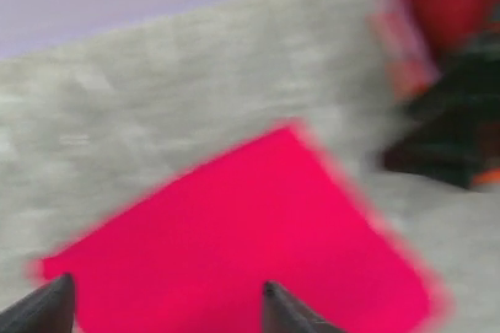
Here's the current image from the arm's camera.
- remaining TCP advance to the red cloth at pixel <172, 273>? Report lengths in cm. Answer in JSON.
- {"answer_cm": 12.8}
